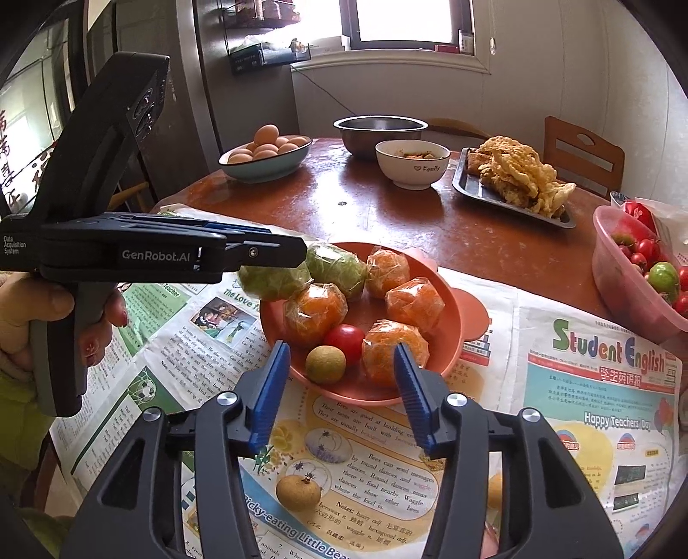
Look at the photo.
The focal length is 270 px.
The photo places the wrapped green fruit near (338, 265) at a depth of 7.8 inches.
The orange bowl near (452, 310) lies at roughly 7.0 inches from the camera.
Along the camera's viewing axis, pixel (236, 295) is 9.3 inches out.
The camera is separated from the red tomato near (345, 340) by 6.5 inches.
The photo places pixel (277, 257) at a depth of 5.6 inches.
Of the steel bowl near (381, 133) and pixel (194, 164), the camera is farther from pixel (194, 164).
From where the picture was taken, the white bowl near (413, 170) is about 12.9 inches away.
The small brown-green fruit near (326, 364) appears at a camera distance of 5.7 inches.
